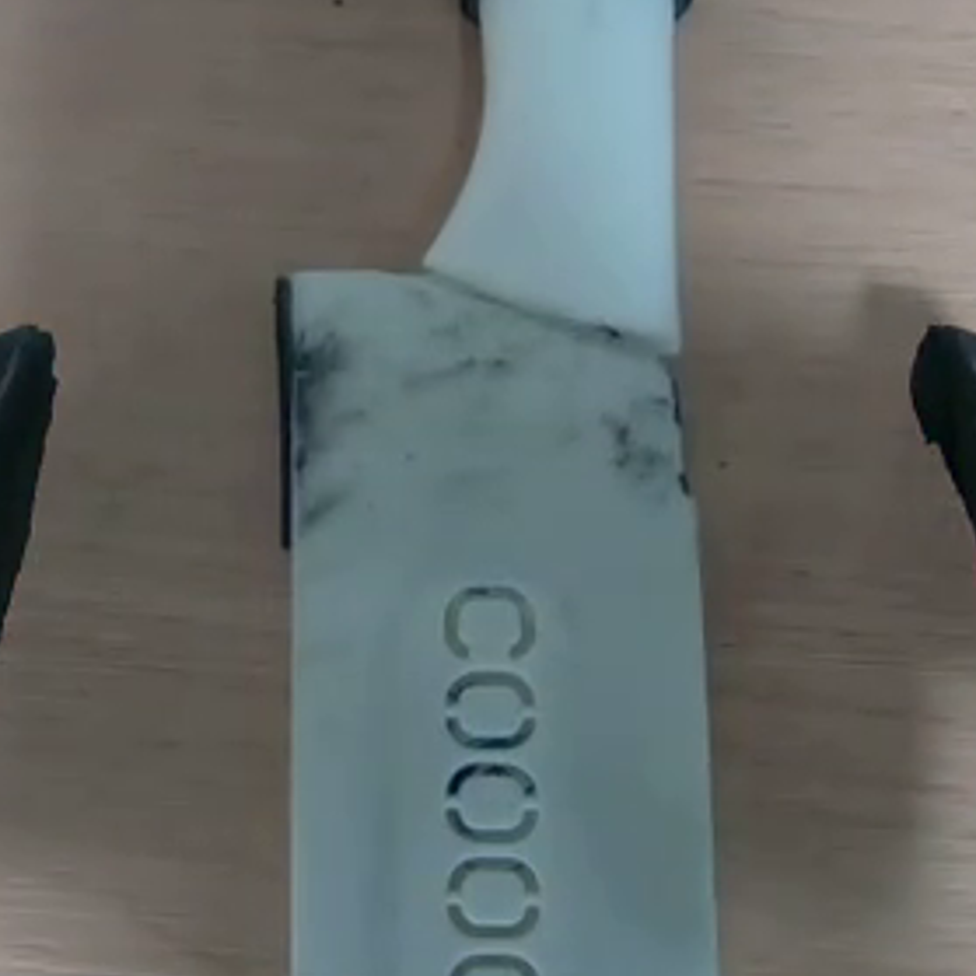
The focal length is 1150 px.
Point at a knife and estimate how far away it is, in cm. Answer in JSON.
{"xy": [501, 844], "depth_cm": 11.2}
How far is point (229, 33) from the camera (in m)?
0.15
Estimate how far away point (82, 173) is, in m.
0.15
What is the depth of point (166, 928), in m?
0.12
